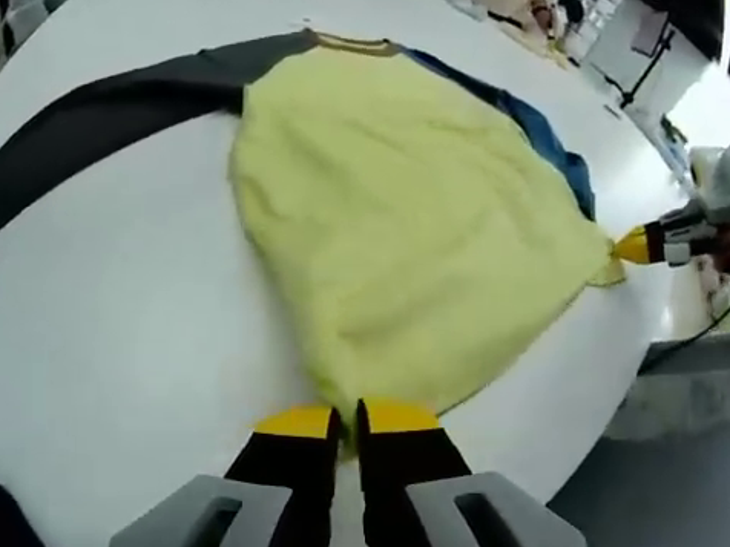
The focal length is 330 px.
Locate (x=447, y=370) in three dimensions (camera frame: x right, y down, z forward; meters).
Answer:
(0.039, 0.046, 0.147)

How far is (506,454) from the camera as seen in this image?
6.22 inches

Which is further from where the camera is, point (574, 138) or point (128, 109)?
point (574, 138)

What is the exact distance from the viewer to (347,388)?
0.397ft

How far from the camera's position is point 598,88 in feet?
4.064

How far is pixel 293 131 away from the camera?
0.717 feet

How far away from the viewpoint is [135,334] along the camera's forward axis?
128mm

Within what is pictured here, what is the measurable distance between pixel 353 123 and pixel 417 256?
0.448 feet

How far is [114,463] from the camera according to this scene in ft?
0.314

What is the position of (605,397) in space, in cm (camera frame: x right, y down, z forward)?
(20.1, 10.6, 20.2)

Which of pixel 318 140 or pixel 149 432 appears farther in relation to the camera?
pixel 318 140

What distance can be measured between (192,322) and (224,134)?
14.2 cm

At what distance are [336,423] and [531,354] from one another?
0.159m

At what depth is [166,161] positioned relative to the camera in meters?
0.179

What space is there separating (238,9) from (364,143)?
1.146ft

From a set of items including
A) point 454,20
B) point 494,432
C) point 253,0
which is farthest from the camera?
point 454,20

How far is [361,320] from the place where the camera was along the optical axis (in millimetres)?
146

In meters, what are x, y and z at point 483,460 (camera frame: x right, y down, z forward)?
(0.068, 0.106, 0.153)

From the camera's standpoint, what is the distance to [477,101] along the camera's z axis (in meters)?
0.355

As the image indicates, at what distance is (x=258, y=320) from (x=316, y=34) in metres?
0.357

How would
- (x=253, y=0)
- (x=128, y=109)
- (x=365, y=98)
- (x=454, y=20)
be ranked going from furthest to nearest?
1. (x=454, y=20)
2. (x=253, y=0)
3. (x=365, y=98)
4. (x=128, y=109)

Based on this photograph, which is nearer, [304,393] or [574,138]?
[304,393]

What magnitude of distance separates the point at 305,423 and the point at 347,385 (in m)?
0.032
